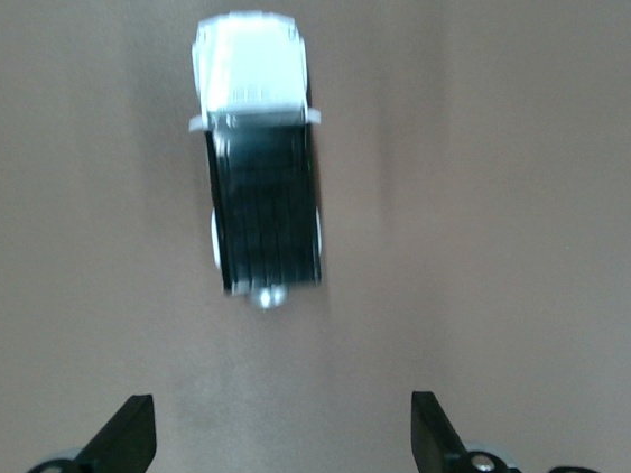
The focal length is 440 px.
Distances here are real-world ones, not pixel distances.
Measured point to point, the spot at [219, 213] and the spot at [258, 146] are 3.6 centimetres apart.
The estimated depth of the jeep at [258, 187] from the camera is 20.0 centimetres.
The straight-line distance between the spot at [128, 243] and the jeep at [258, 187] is 7.9 centimetres.
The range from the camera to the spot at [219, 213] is 20.1 centimetres.
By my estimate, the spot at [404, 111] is 23.4 centimetres from the camera.
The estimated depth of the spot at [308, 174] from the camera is 20.6 centimetres.
